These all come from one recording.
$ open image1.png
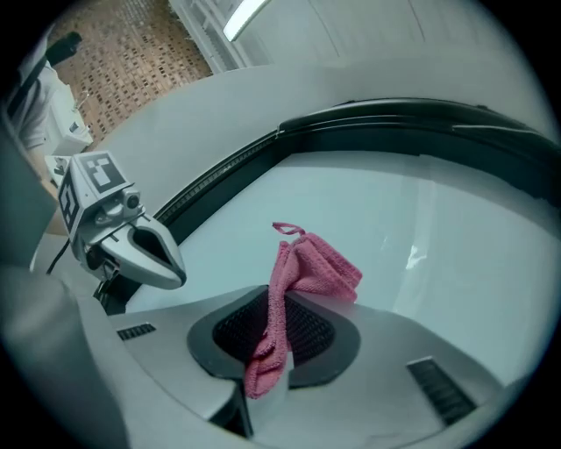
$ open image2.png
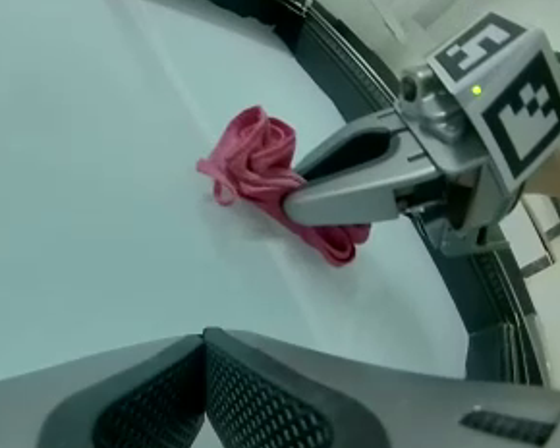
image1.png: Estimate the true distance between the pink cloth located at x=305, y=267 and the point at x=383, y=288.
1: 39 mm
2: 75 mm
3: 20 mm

2: 75 mm

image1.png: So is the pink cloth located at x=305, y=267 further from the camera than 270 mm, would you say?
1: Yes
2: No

2: No

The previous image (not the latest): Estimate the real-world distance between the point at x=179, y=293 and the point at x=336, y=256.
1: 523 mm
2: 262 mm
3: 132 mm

2: 262 mm

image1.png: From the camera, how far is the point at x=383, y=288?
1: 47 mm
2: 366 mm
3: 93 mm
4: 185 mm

3: 93 mm

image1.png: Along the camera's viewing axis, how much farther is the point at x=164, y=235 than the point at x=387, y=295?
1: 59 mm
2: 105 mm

1: 59 mm

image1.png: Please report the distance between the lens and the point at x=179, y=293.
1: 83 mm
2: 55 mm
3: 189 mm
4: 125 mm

3: 189 mm

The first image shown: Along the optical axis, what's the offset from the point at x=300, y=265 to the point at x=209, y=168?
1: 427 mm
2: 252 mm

2: 252 mm

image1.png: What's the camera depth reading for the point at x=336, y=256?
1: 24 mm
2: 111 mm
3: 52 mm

2: 111 mm

